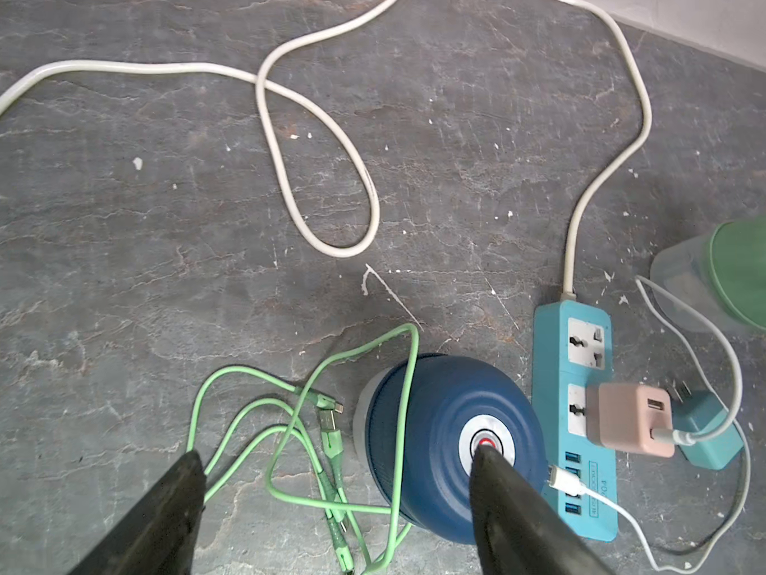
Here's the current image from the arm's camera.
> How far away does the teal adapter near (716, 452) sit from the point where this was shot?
30.1 cm
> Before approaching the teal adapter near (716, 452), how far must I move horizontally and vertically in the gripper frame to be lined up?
30.3 cm to the right and 17.7 cm down
